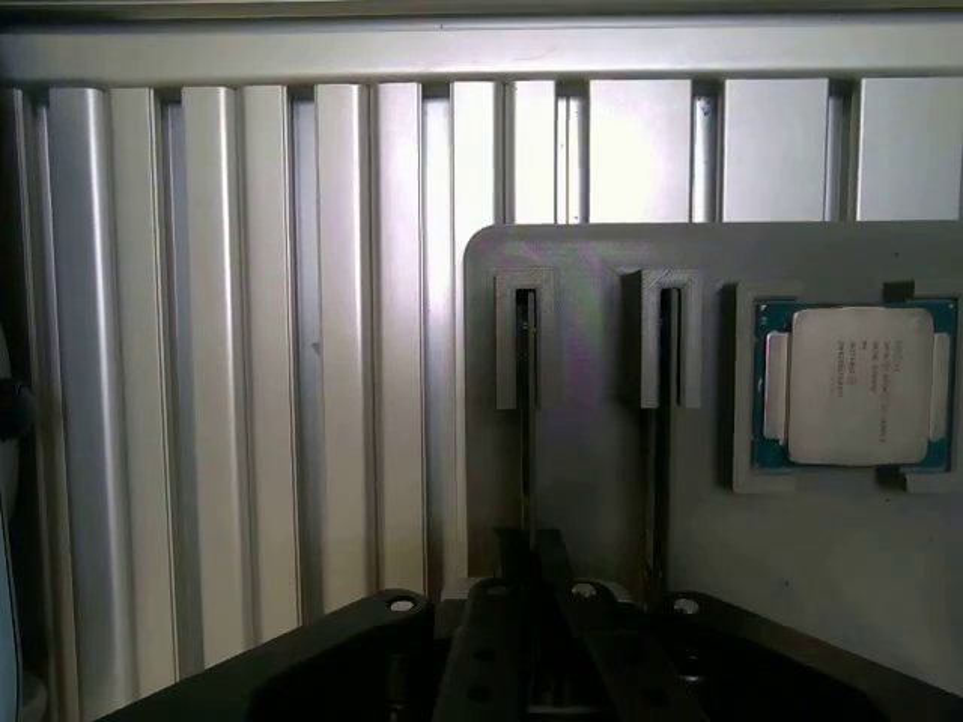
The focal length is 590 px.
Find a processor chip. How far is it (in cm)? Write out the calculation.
Pixel: (861, 360)
Edge pixels: (858, 464), (863, 308)
Apparent size = sqrt((863 - 858)^2 + (464 - 308)^2) = 156 px
Actual size ≈ 4.1 cm
Distance from the camera = focal length * actual size / apparent size = 590 * 4.1 / 156 = 15.5 cm
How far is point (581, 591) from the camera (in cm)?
10.9
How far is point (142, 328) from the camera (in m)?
0.181
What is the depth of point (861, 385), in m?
0.154
